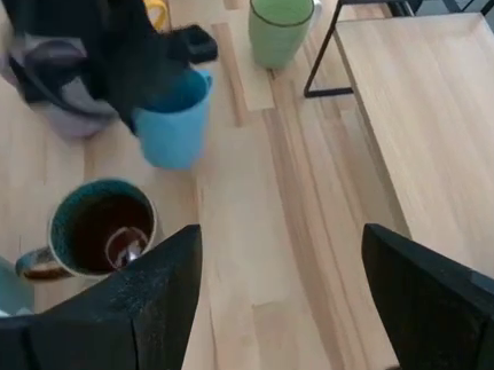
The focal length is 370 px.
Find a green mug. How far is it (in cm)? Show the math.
Position in the image: (283, 6)
Edges: (250, 5), (303, 40)
Size in the image = sqrt((303 - 250)^2 + (40 - 5)^2) = 64 px
Actual size: about 8.7 cm
Distance from the camera = focal length * actual size / size in the image = 370 * 8.7 / 64 = 50.3 cm
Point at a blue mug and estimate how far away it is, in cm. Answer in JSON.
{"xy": [171, 120], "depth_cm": 38.2}
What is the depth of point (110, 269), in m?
0.431
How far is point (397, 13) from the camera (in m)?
0.656
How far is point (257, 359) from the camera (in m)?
0.415
